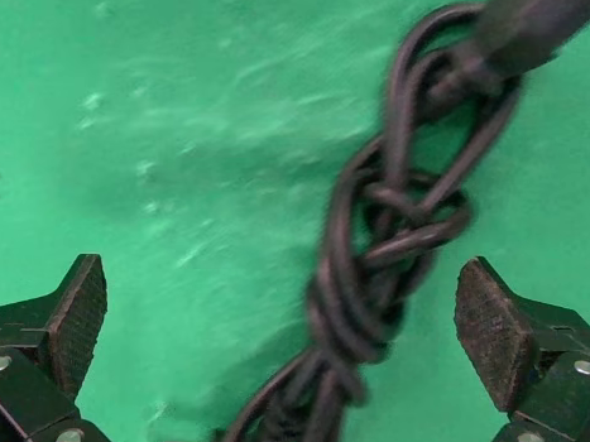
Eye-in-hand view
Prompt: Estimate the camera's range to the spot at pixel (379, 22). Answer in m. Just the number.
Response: 0.189

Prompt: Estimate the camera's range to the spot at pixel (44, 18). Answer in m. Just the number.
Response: 0.189

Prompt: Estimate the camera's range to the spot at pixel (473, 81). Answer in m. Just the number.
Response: 0.172

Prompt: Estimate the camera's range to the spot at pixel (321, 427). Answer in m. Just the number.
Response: 0.197

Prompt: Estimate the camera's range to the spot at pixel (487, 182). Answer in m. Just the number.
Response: 0.199

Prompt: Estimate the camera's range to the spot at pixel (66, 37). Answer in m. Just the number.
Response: 0.190

